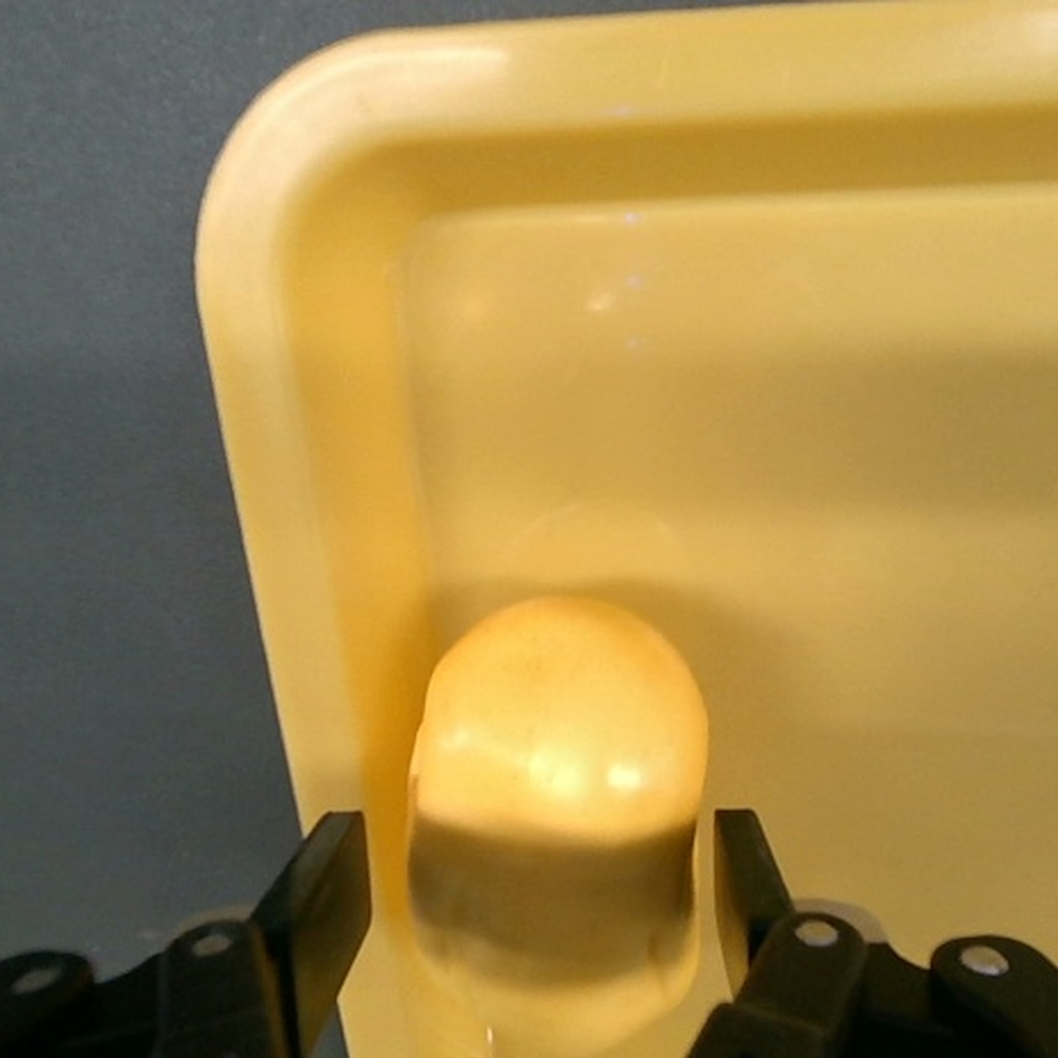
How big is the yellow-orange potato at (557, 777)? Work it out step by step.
Physical span ~ 7.1 cm
Edge pixels: (543, 1017), (568, 599)
Apparent span = sqrt((568 - 543)**2 + (1017 - 599)**2) = 419 px
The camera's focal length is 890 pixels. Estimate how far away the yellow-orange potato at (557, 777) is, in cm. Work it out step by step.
Depth = focal length * physical span / apparent span = 890 * 7.1 / 419 = 15.1 cm
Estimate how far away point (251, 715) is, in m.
0.197
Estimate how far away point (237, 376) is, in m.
0.141
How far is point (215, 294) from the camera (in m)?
0.137
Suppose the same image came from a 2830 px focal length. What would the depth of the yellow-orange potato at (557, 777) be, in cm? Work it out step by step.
Depth = focal length * physical span / apparent span = 2830 * 7.1 / 419 = 48.0 cm
